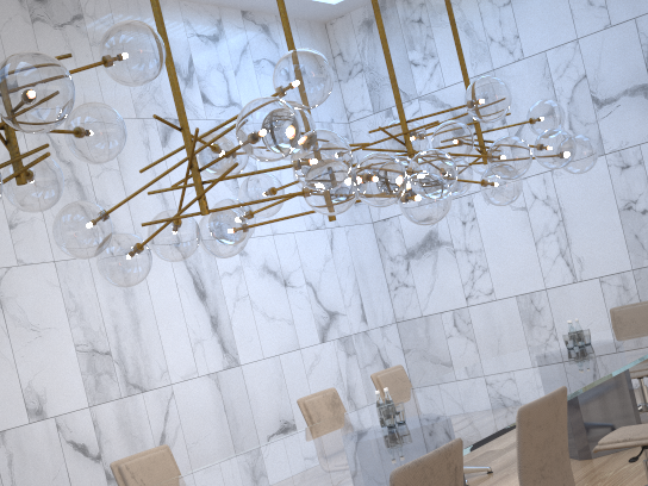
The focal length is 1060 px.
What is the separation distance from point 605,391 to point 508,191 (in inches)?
79.8

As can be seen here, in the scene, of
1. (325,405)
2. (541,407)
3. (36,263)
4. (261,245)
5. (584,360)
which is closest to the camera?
(541,407)

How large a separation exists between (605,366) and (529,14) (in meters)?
6.08

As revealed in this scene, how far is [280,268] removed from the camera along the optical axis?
443 inches

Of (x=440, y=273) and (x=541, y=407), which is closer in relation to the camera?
(x=541, y=407)

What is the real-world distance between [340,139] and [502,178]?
226 cm

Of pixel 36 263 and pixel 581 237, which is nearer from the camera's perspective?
pixel 36 263

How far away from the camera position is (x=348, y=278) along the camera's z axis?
12.2 m

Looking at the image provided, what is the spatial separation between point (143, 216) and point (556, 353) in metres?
3.99

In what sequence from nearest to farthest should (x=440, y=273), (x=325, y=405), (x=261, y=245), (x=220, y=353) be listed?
(x=325, y=405), (x=220, y=353), (x=261, y=245), (x=440, y=273)

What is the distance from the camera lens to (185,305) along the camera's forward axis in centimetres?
996

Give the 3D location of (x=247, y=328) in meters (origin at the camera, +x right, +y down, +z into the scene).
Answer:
(-0.77, 0.86, 10.59)

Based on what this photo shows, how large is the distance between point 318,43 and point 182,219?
768 centimetres

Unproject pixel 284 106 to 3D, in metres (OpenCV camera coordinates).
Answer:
(-0.17, -0.58, 4.56)

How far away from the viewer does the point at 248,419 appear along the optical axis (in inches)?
405

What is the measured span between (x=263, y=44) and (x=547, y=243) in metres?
3.84

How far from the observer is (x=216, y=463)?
6.16 meters

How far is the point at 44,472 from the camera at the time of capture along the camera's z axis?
823cm

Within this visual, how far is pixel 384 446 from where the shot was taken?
5.22m

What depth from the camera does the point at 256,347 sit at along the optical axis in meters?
10.6

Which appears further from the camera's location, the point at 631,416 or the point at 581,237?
the point at 581,237

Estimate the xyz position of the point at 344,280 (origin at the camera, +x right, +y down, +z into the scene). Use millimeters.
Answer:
(241, 435, 12162)

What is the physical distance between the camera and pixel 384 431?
5795 mm
